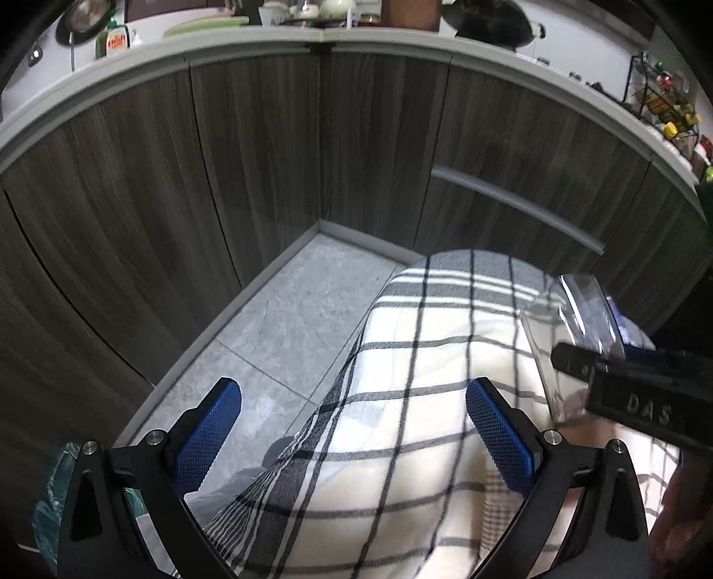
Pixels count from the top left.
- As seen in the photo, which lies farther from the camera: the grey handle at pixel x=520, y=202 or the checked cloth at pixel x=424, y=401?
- The grey handle, I'd say.
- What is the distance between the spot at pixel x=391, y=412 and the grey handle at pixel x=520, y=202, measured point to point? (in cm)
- They're about 69.5cm apart.
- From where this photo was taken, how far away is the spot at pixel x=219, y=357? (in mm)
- The camera is 749mm from the spot at pixel x=219, y=357.
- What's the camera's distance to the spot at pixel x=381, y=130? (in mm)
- About 682mm from the camera.
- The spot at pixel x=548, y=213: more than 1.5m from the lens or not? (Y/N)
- N
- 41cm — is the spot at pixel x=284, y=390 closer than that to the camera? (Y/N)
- N
